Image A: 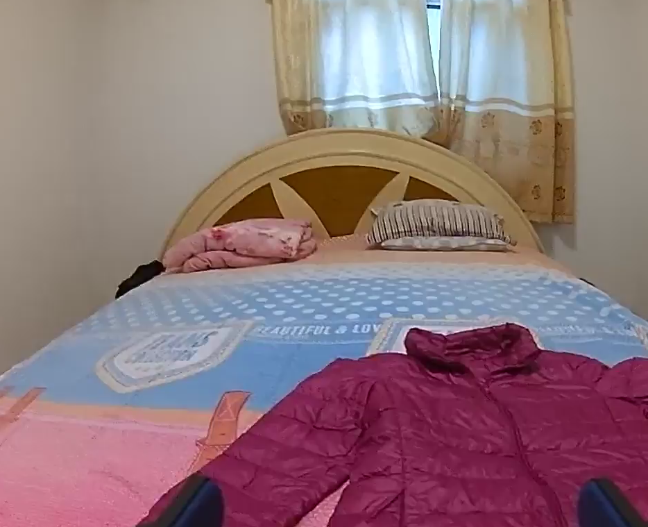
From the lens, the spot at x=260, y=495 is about 0.38 m away.
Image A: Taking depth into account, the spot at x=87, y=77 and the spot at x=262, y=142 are 1.28 m apart.
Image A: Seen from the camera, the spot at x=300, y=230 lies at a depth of 1.66 m.
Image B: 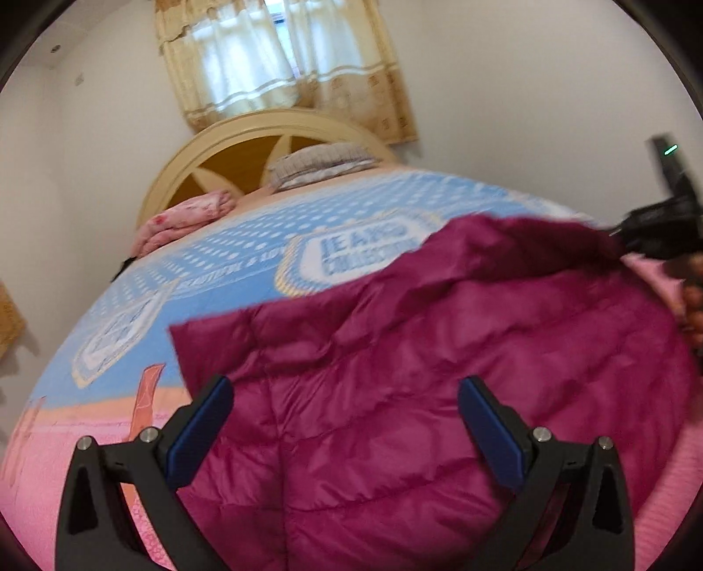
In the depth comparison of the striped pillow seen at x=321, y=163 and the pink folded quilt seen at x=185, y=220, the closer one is the pink folded quilt.
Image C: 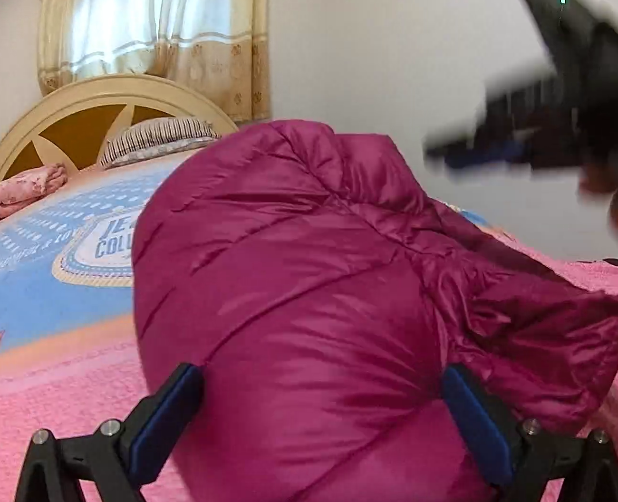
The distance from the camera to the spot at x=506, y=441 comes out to 0.05 m.
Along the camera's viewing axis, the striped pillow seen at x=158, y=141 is 1.21 m out.
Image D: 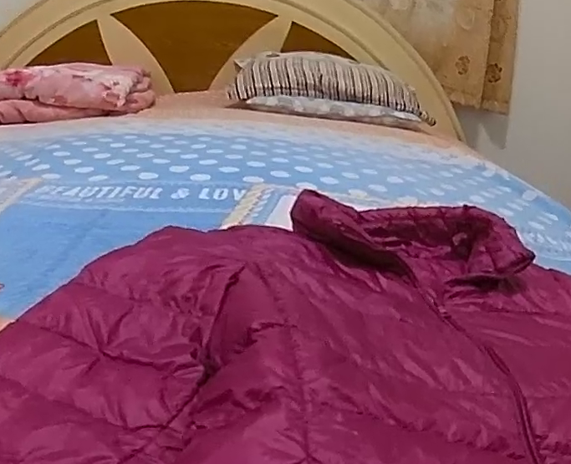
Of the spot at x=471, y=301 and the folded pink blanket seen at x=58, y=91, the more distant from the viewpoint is the folded pink blanket seen at x=58, y=91.
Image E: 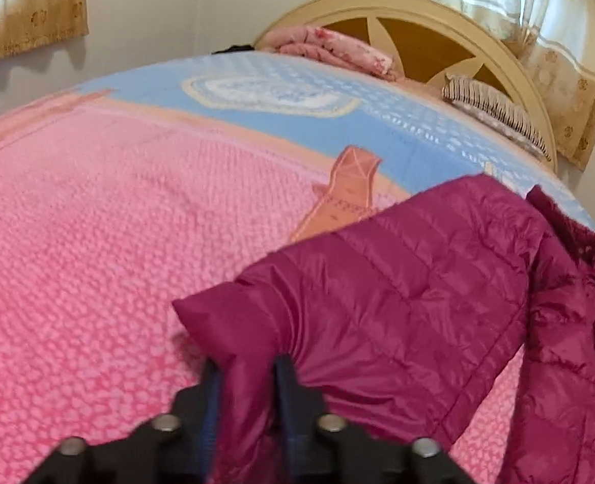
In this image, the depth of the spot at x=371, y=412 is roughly 0.11 m.
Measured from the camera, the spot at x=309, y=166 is 0.29 m away.
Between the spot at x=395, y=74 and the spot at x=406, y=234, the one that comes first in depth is the spot at x=406, y=234.
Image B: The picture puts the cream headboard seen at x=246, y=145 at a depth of 1.35 m.
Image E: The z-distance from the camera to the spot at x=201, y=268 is 0.17 m.
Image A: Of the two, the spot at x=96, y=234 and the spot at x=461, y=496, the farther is the spot at x=96, y=234.
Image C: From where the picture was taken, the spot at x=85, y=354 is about 0.22 m away.
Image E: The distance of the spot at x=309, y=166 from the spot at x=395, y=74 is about 1.21 m.
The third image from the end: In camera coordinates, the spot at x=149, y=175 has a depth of 0.87 m.
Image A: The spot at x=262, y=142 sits 2.05 m from the camera.
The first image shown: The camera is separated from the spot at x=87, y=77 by 2.12 m.
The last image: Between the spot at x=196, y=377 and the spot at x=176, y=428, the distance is 0.05 m.
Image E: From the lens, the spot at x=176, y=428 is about 0.06 m away.
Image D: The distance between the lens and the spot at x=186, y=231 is 0.38 m.
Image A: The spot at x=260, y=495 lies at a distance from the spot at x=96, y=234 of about 2.31 m.
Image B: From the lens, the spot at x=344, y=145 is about 1.33 m away.
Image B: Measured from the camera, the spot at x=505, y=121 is 1.12 m away.
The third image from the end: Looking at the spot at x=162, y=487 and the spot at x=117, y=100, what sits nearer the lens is the spot at x=162, y=487.
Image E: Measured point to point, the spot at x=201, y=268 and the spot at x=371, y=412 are 0.11 m apart.
